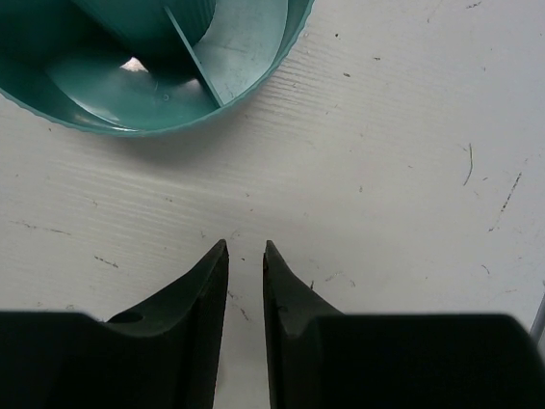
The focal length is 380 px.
I'm trying to figure out if the spot at (176, 244) or the spot at (48, 32) is closer to the camera. Which? The spot at (48, 32).
How far does the camera sit from the spot at (207, 80)? Report lengths in cm. ~14.4 cm.
So how far is the spot at (48, 32) from the spot at (176, 244)? Report lengths in cm. ~13.6 cm.
how far is it the spot at (262, 192) to the spot at (350, 30)
Report lengths in cm. ~11.6 cm.
I want to know how far the spot at (22, 282) is from the camera. Report lengths in cm. ~23.9 cm.
What is the Euclidean distance between the spot at (22, 282) and the spot at (443, 200)? Report lengths in cm. ~28.6 cm.
